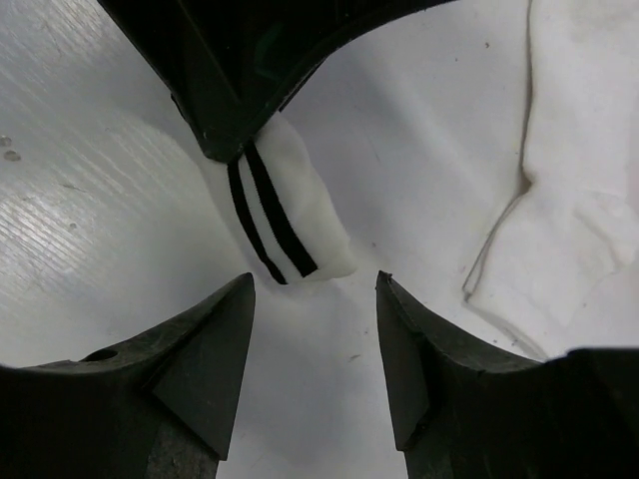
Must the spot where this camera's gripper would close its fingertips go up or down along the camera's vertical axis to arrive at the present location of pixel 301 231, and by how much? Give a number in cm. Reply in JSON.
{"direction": "up", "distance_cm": 2.1}

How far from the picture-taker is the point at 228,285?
134 millimetres

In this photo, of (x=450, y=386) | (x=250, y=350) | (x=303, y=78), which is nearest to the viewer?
(x=450, y=386)

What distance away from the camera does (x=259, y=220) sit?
14.3 centimetres

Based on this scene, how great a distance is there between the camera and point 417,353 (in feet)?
0.261

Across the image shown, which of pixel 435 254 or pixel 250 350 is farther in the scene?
pixel 435 254

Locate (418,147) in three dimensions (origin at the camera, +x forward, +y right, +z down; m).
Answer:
(0.200, 0.046, -0.046)

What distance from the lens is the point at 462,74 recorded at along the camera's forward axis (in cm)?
20.6

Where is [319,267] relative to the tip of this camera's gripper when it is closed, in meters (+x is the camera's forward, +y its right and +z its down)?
(-0.006, 0.002, -0.007)

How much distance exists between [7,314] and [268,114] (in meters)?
0.120

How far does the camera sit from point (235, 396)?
0.122 metres

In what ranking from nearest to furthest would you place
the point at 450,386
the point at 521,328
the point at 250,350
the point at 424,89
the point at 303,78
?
the point at 450,386, the point at 303,78, the point at 250,350, the point at 424,89, the point at 521,328

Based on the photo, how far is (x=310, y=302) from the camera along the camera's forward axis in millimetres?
184

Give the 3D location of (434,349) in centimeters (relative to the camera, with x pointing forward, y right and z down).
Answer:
(7.9, 2.2, 2.3)

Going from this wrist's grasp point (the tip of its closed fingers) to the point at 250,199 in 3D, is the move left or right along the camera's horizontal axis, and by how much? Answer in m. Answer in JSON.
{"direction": "left", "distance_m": 0.023}

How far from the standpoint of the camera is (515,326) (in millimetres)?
224

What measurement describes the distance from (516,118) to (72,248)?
22.9 centimetres

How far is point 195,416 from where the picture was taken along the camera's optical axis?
8.6cm

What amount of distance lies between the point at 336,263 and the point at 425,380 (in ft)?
0.249

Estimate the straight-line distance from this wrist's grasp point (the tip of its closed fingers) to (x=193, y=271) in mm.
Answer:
53

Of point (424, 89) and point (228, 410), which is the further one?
point (424, 89)

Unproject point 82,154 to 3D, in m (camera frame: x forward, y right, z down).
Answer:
(0.145, -0.092, -0.031)

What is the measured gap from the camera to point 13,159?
138mm

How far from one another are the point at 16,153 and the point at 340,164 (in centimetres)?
12.6

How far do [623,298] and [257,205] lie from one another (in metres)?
0.269

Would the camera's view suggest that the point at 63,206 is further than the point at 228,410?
Yes

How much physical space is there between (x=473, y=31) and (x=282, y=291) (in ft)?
0.554
